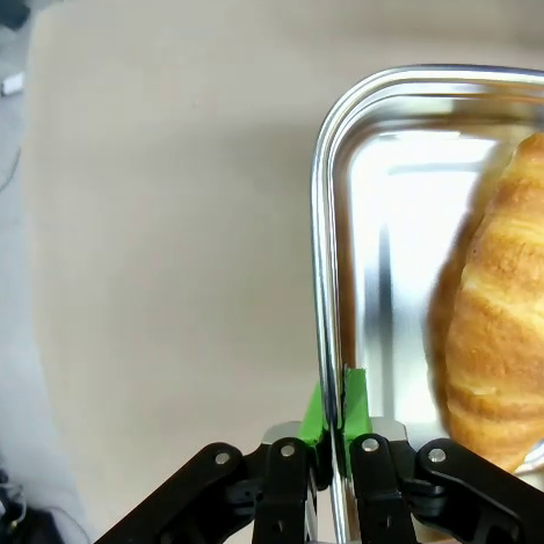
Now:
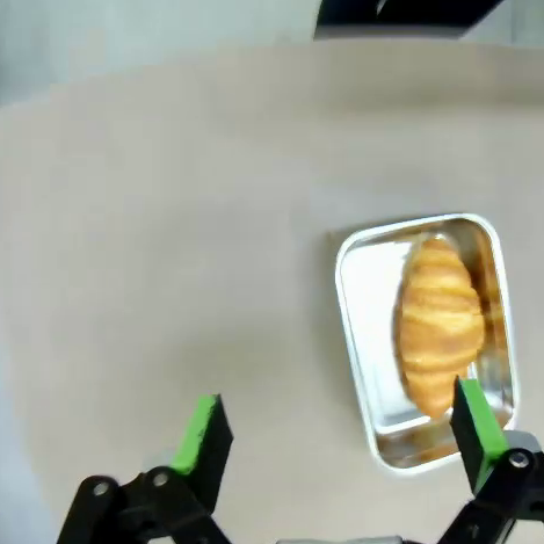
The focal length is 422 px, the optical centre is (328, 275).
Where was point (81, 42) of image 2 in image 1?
out of view
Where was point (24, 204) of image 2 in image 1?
[72, 86]
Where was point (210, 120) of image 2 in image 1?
[268, 21]
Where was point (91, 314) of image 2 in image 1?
[122, 197]
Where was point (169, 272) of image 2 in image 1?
[206, 164]
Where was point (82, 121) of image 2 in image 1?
[141, 11]
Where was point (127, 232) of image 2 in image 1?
[169, 121]
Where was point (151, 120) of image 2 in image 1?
[209, 15]
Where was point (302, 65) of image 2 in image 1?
out of view
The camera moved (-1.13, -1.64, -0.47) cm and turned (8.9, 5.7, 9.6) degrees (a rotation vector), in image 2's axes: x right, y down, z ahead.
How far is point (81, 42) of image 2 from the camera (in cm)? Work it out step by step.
Same point in image 1: out of view, so can't triangulate
Depth ≈ 111.9 cm
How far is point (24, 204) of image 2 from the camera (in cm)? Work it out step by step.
Same point in image 1: (72, 86)
Lens distortion: too large to triangulate
Depth ≈ 29.7 cm
